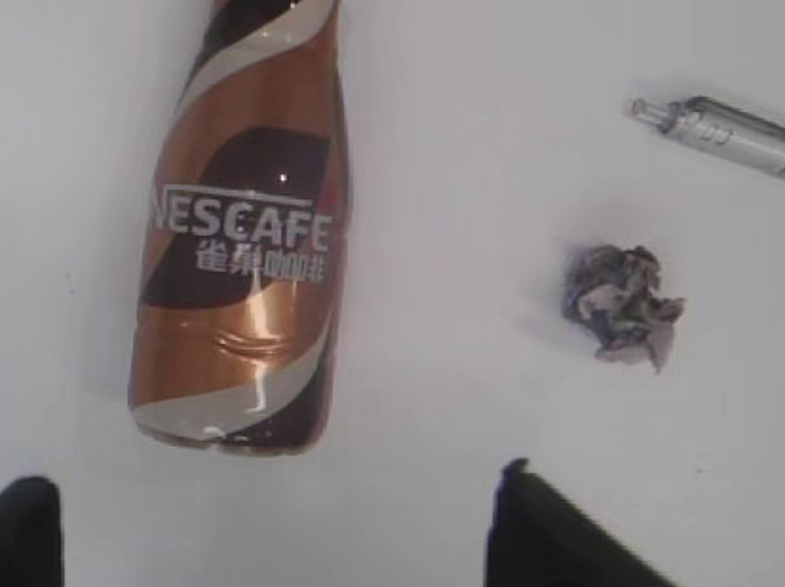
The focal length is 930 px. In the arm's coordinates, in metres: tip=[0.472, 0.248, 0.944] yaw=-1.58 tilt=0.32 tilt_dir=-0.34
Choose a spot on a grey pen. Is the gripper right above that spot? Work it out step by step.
Grey pen: at (702, 122)
Where the gripper would land: (218, 388)
Offset right in the picture ≈ 0.158 m
Offset up in the picture ≈ 0.076 m
Picture right, in the arm's axes = (cos(yaw), sin(yaw)) = (cos(-1.58), sin(-1.58)) = (-0.009, -1.000)
Picture up, in the arm's axes = (-sin(yaw), cos(yaw)) = (1.000, -0.009)
Move = offset right * picture right + offset up * picture up = 0.158 * (-0.009, -1.000) + 0.076 * (1.000, -0.009) = (0.075, -0.159) m
New position = tip + move = (0.472, 0.248) + (0.075, -0.159) = (0.547, 0.089) m
Distance to move = sqrt(0.075^2 + (-0.159)^2) = 0.176 m
Lined up (within 0.02 m)? 0.176 >= 0.02, so no
